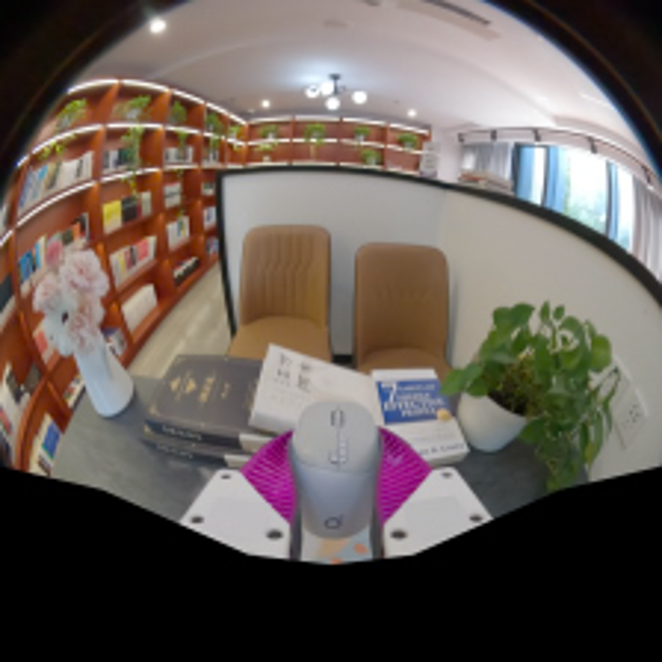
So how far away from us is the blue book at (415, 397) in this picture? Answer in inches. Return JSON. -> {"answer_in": 18.1}
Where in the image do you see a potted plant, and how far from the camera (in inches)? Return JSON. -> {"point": [548, 379], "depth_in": 8.4}
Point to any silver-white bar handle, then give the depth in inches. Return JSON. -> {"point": null, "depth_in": null}
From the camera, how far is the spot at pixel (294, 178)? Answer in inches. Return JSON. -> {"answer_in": 41.6}
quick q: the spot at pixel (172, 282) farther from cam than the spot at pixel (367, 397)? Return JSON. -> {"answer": true}
